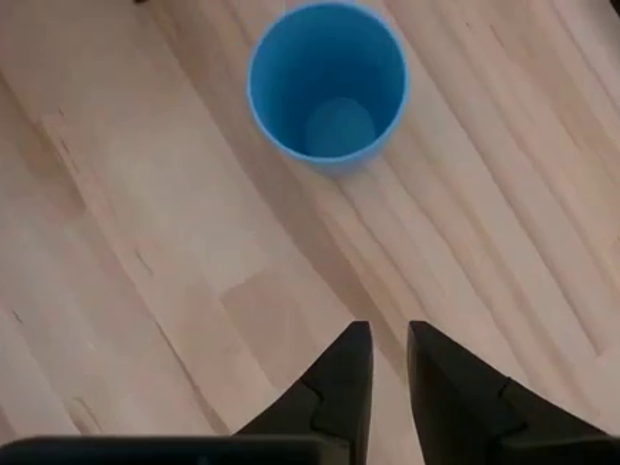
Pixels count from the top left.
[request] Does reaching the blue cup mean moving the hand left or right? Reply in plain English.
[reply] For alignment with the blue cup, the direction of travel is left.
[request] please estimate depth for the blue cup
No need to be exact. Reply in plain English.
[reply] The range from the camera to the blue cup is 293 millimetres.
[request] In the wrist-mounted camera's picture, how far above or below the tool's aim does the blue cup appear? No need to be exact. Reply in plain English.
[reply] In the end effector frame, the vertical misalignment between the approach axis and the blue cup is 60 millimetres up.
